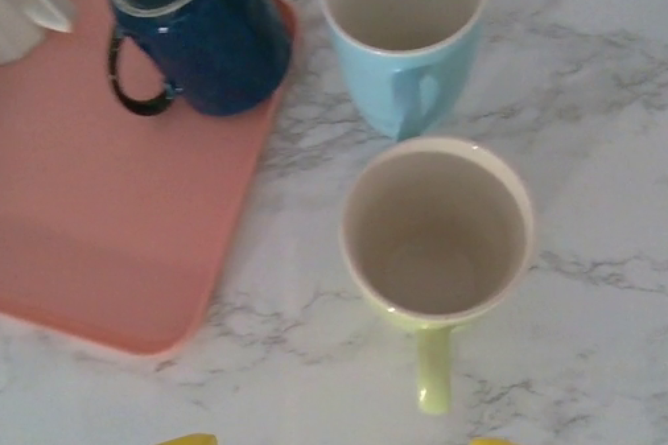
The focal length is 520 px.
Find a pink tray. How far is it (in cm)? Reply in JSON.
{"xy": [64, 192], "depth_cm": 36.3}
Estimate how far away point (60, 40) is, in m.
0.40
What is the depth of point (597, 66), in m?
0.34
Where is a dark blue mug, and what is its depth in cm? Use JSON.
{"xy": [202, 27], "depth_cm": 28.5}
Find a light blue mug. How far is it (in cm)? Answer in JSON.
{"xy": [404, 20], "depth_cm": 29.8}
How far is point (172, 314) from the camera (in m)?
0.33
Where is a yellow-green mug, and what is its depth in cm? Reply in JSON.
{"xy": [437, 231], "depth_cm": 31.1}
